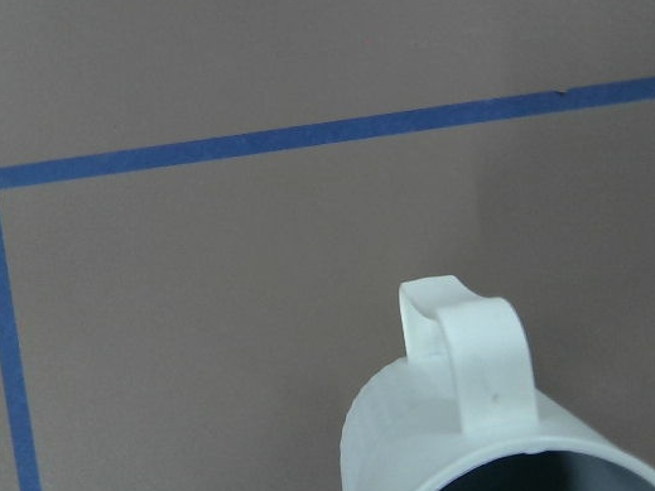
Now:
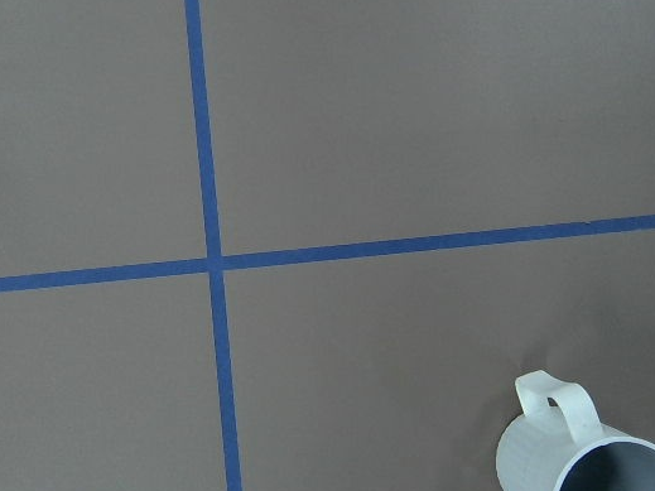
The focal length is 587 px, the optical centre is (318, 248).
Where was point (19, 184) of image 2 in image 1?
out of view
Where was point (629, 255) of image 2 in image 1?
[629, 142]
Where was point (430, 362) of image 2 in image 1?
[318, 318]
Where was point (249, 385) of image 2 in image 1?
[45, 360]
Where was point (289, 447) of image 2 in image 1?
[110, 448]
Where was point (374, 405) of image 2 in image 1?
[233, 385]
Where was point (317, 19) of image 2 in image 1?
out of view
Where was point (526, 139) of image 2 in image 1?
out of view
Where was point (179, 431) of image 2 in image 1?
out of view
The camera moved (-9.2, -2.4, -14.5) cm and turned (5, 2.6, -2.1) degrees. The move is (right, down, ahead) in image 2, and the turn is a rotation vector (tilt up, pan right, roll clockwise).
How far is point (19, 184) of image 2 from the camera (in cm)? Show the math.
Same point in image 1: out of view, so can't triangulate
Depth by eye ≈ 40.5 cm
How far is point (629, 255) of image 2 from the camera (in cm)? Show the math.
Same point in image 1: (629, 142)
Lens distortion: small
Without the rotation = (629, 142) rotated by (-5, -2.6, 2.1) degrees = (595, 207)
Shift in y = 207 − 255 = -48 px
Pixels from centre = 207 − 248 = -41 px
Depth = (focal length × move down − pixels from centre × move ahead) ÷ shift = (587 × (-2.4) − (-41) × (-14.5)) ÷ (-48) = (-1408.8 − 594.5) ÷ (-48) = -2003.3 ÷ (-48) = 41.7 cm
